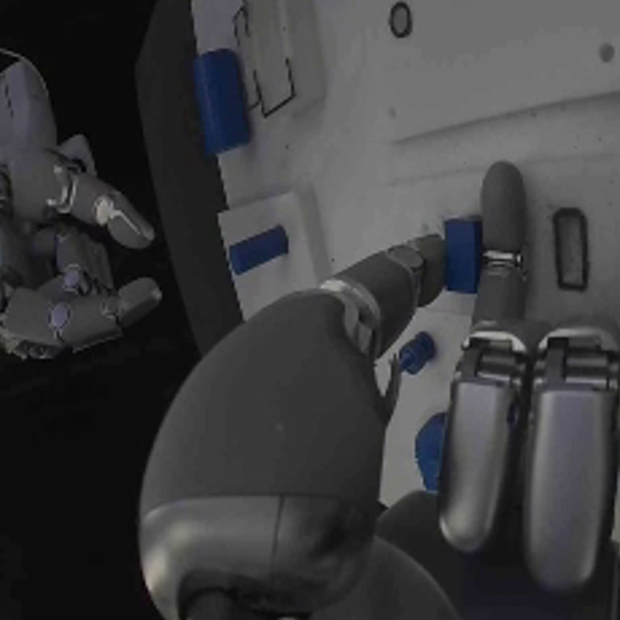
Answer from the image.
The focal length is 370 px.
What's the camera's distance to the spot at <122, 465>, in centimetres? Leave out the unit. 142.2
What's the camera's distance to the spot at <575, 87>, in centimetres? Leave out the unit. 8.2
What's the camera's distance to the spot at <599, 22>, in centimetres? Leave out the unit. 6.9
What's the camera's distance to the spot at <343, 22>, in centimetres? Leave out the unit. 16.5
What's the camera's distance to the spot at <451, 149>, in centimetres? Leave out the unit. 13.7
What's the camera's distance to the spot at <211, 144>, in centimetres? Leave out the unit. 26.6
